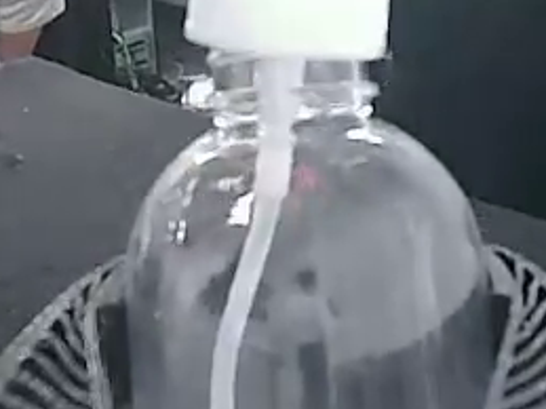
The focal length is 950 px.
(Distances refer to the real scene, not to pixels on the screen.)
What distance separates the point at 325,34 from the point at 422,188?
25 millimetres

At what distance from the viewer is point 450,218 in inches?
5.17

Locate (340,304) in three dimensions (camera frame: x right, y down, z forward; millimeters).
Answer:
(9, 13, 125)

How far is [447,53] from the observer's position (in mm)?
880

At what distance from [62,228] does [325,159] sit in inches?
19.39

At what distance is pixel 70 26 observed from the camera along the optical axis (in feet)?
7.23

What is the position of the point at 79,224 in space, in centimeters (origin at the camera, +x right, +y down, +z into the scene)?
(-11.8, 1.1, 60.2)

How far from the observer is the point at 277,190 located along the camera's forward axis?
124mm

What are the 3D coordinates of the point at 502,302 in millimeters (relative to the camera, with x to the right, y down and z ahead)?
(32, 13, 132)

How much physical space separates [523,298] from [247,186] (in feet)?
0.13

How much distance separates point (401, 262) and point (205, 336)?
2.7cm

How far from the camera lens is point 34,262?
568 millimetres

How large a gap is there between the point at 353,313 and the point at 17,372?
1.64 inches

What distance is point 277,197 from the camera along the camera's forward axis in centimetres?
12.4

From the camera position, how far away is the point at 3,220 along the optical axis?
61.3 centimetres

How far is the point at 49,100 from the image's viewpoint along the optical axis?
2.522 feet

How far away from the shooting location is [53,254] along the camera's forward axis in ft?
1.89

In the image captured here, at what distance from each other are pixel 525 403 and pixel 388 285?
0.02 m
